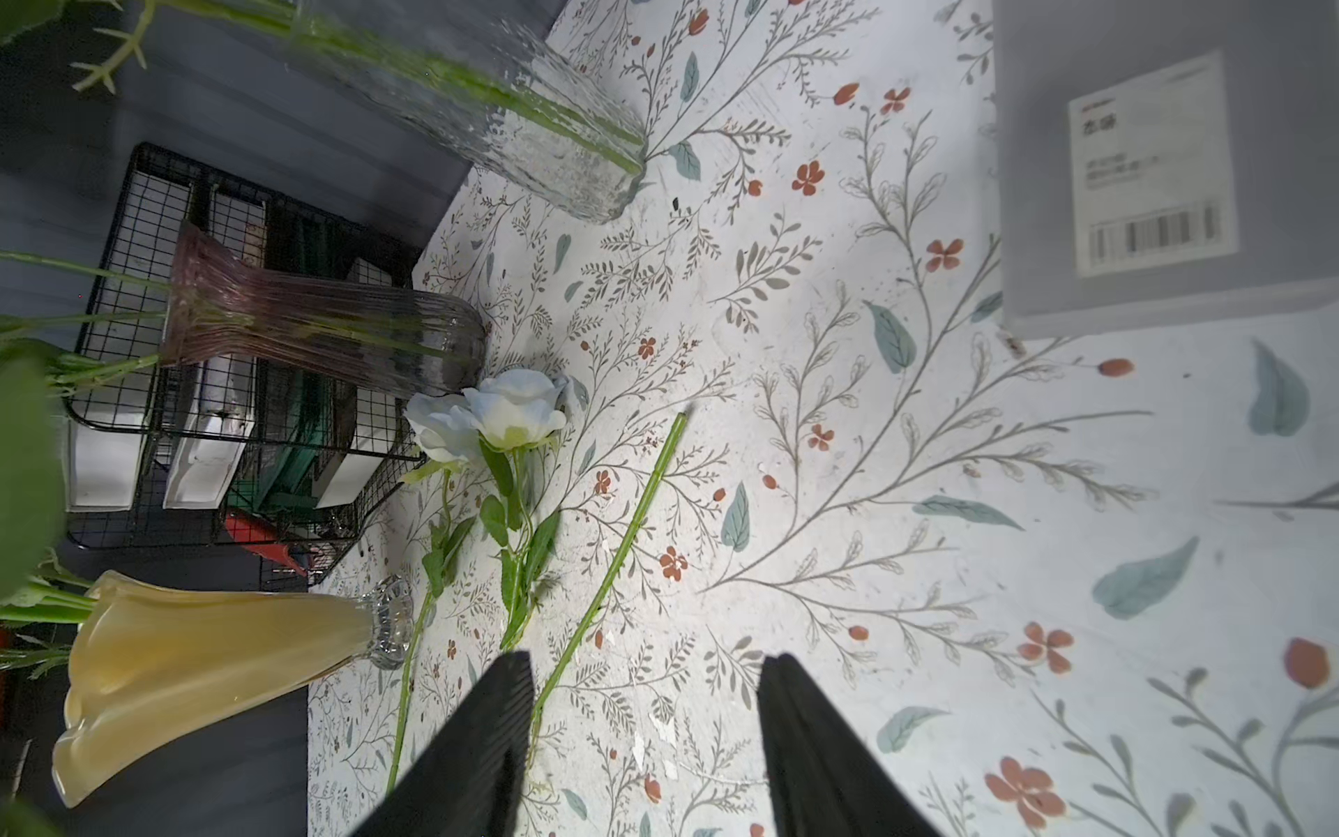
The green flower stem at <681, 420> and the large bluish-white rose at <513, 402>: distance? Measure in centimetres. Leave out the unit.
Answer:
12.6
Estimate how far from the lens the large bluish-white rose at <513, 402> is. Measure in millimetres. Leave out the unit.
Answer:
324
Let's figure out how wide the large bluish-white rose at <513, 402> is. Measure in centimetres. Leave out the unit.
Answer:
6.4
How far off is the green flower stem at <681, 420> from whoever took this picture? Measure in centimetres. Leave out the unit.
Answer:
26.5
